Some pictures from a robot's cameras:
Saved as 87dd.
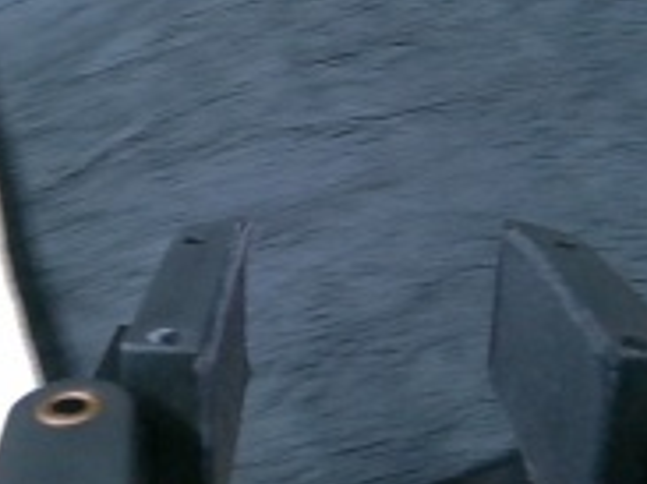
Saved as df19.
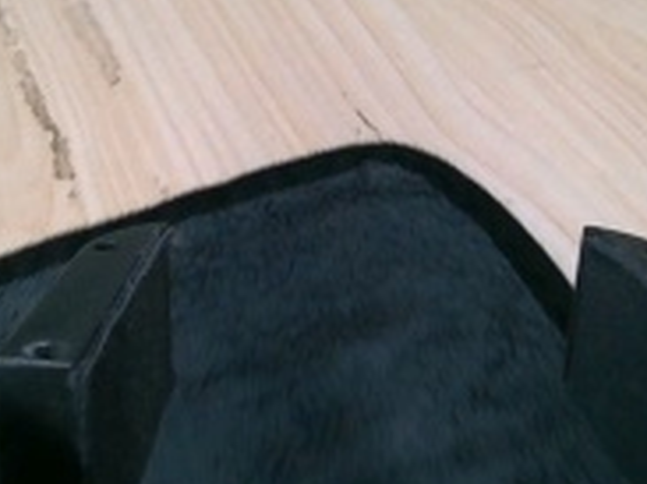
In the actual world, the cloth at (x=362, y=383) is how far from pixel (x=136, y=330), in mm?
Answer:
95 mm
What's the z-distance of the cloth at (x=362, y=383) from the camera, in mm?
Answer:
173 mm
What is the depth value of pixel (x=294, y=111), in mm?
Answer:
222 mm
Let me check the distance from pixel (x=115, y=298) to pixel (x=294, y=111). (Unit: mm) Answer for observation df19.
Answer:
148 mm
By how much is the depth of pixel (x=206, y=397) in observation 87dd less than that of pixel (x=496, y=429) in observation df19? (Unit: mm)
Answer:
91 mm
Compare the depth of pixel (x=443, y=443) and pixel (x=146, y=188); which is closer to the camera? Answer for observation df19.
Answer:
Pixel (x=443, y=443)
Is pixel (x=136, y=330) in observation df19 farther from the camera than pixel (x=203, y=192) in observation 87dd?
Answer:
No
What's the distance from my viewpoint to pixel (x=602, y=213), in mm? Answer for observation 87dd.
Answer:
176 mm
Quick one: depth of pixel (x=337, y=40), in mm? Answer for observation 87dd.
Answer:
225 mm
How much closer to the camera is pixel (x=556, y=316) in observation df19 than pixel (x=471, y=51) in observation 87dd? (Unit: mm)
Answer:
32 mm
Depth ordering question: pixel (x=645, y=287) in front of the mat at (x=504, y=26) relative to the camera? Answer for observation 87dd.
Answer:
Yes
